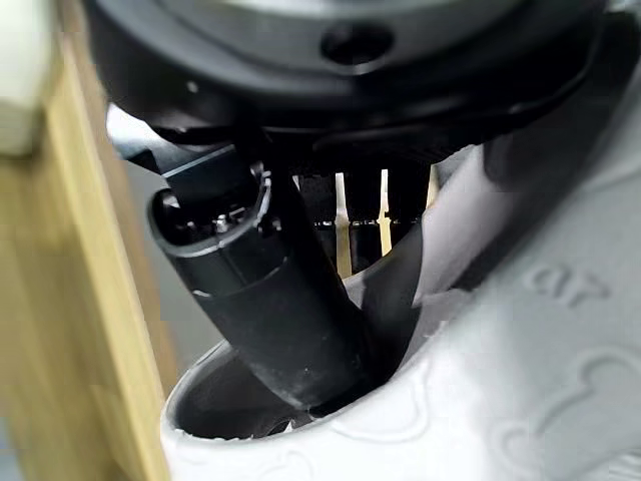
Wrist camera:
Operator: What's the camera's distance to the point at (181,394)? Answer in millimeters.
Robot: 86 mm
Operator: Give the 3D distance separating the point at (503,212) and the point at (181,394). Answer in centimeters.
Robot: 9 cm
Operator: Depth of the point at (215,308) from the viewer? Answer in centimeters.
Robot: 6 cm
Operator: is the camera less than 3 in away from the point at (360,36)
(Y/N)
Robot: Y
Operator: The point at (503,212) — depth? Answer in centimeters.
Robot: 6 cm
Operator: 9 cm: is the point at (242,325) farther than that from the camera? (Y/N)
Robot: N
